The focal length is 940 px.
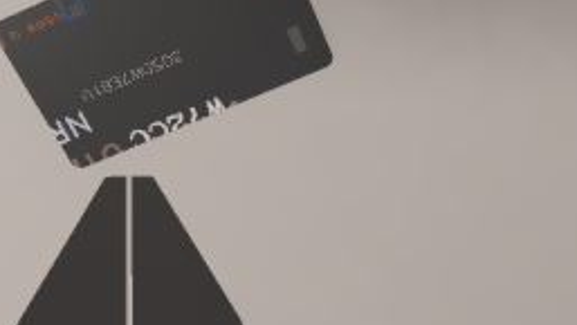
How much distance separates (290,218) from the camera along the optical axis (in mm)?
307

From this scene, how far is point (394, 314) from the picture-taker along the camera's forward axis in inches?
13.18

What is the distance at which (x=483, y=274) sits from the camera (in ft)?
1.084

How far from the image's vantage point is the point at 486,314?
0.340 metres

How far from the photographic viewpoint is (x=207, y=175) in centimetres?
29.4

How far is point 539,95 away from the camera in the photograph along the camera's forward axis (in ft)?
0.970

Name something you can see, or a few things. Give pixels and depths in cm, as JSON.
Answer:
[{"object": "card", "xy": [167, 39], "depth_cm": 26.6}]
